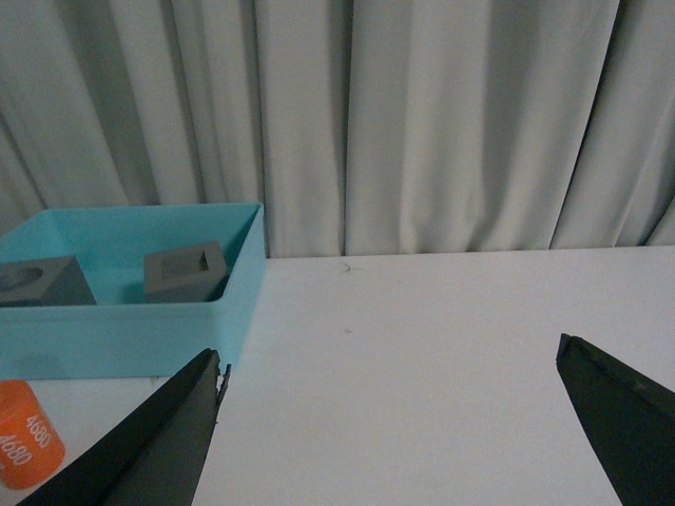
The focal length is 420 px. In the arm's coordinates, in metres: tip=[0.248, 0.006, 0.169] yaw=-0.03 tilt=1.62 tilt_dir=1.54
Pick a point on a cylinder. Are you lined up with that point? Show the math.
Cylinder: pixel (23, 434)
Where the gripper would land if it went straight down: below the picture
Offset right in the picture ≈ -0.260 m
Offset up in the picture ≈ 0.144 m
Picture right, in the arm's axes = (cos(yaw), sin(yaw)) = (cos(-0.03), sin(-0.03)) = (1.000, -0.030)
Picture up, in the arm's axes = (-sin(yaw), cos(yaw)) = (0.030, 1.000)
Move = offset right × picture right + offset up × picture up = -0.260 × (1.000, -0.030) + 0.144 × (0.030, 1.000) = (-0.256, 0.152) m
New position = tip + move = (0.248, 0.006) + (-0.256, 0.152) = (-0.008, 0.158) m
Length of the move = √((-0.256)² + 0.152²) = 0.298 m
Lined up (within 0.02 m)? 0.298 ≥ 0.02, so no
